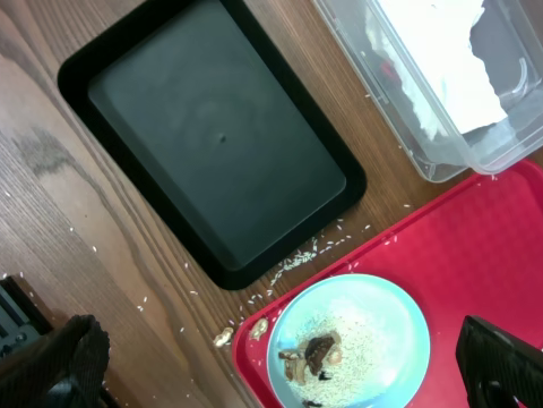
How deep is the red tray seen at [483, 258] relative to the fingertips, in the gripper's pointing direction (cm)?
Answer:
29.1 centimetres
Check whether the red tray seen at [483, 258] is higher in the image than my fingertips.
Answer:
yep
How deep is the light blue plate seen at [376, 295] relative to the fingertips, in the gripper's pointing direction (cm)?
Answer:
26.1 centimetres
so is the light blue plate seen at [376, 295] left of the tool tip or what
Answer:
nope
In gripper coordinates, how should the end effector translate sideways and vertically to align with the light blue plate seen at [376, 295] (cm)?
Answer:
right: 10.7 centimetres and down: 20.6 centimetres
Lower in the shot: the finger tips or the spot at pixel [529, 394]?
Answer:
the spot at pixel [529, 394]
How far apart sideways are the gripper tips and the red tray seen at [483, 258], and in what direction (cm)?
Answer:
right: 23.9 centimetres
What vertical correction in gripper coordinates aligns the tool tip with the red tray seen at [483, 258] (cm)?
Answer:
down: 17.6 centimetres
